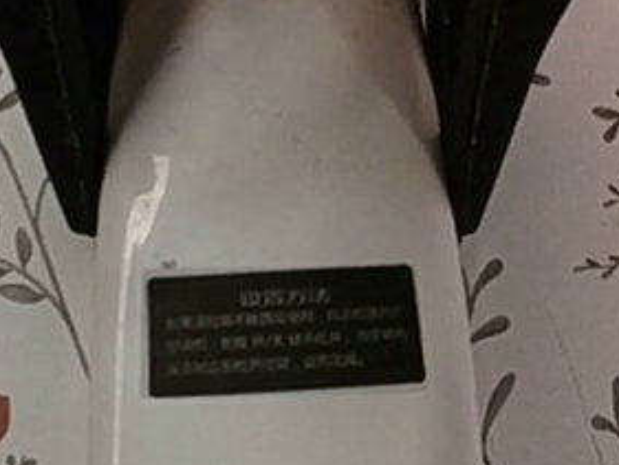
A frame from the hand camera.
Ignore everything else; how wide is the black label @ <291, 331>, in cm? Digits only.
1.6
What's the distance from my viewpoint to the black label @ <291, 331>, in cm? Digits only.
9.9
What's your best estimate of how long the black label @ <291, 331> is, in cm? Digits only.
3.6
